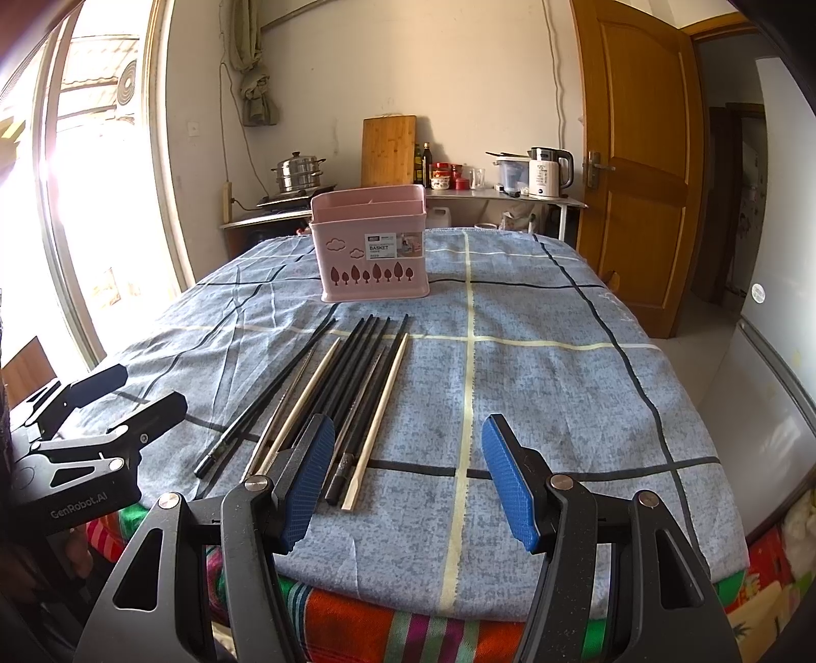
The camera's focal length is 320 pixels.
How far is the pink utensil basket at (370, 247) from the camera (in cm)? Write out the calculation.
Actual span ≈ 13.6 cm
Edge pixels: (315, 246), (423, 240)
Span in the image = √((423 − 315)² + (246 − 240)²) = 108 px
Distance from the camera = focal length × actual span / span in the image = 320 × 13.6 / 108 = 40.3 cm
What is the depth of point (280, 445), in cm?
21.1
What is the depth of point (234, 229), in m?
1.518
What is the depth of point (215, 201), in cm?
134.3
